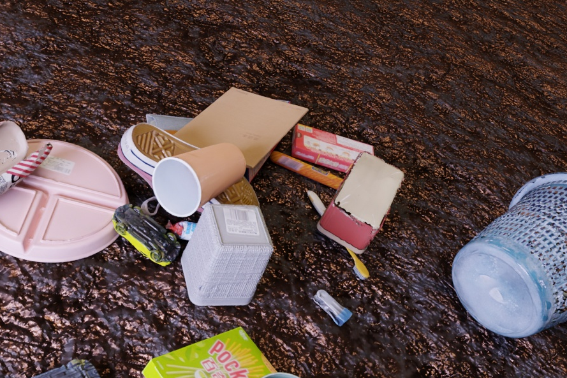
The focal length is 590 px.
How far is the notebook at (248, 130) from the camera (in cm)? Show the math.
Opposite edges: (174, 135), (307, 109)
Real size ≈ 22.3 cm
Apparent size = √((307 − 174)² + (135 − 109)²) = 136 px
Distance from the camera = focal length × real size ÷ apparent size = 590 × 22.3 ÷ 136 = 96.7 cm
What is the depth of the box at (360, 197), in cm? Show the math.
Opposite edges: (386, 162), (338, 243)
Real size ≈ 14.8 cm
Apparent size = √((386 − 338)² + (243 − 162)²) = 94 px
Distance from the camera = focal length × real size ÷ apparent size = 590 × 14.8 ÷ 94 = 92.9 cm
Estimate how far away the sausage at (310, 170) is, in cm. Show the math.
Opposite edges: (270, 154), (340, 184)
Real size ≈ 13.2 cm
Apparent size = √((340 − 270)² + (184 − 154)²) = 76 px
Distance from the camera = focal length × real size ÷ apparent size = 590 × 13.2 ÷ 76 = 102.5 cm
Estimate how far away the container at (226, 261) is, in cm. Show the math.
Opposite edges: (226, 204), (226, 305)
Real size ≈ 13.3 cm
Apparent size = 305 − 204 = 101 px
Distance from the camera = focal length × real size ÷ apparent size = 590 × 13.3 ÷ 101 = 77.7 cm
